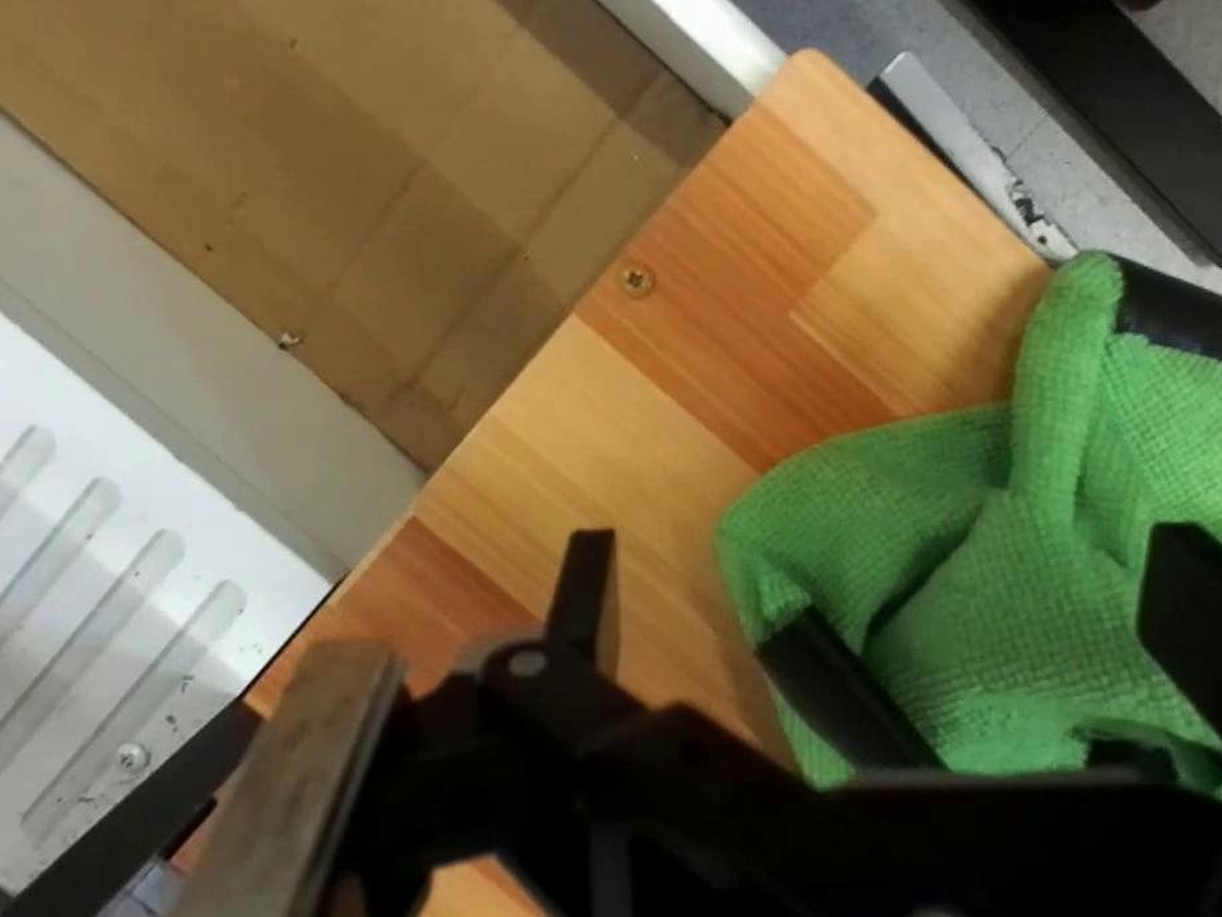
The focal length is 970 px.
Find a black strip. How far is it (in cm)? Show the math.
Position in the image: (1176, 151)
Endpoints: (1084, 132), (1163, 57)
Span in pixels = √((1163 - 1084)² + (132 - 57)²) = 109 px
Actual span ≈ 8.0 cm
Distance from the camera = focal length · actual span / span in pixels = 970 · 8.0 / 109 = 71.2 cm
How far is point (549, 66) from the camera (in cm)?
29.4
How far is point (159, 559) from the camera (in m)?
0.230
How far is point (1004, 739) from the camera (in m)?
0.197
